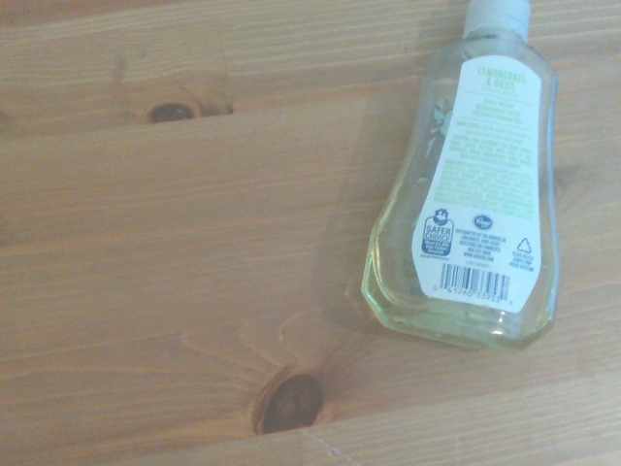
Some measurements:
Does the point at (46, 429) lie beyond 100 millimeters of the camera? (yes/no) yes
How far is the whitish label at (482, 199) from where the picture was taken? Measured from the camera, the whitish label at (482, 199) is 225 millimeters away.
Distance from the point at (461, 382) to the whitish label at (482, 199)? The whitish label at (482, 199) and the point at (461, 382) are 78 millimeters apart.
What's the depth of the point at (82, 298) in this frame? The point at (82, 298) appears at a camera distance of 244 millimeters.
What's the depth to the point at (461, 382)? Along the camera's viewing axis, the point at (461, 382) is 246 millimeters out.
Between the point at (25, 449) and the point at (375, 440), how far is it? Going straight from the point at (375, 440) to the point at (25, 449) covers 137 millimeters.
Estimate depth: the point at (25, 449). The distance from the camera to the point at (25, 449) is 230 millimeters.
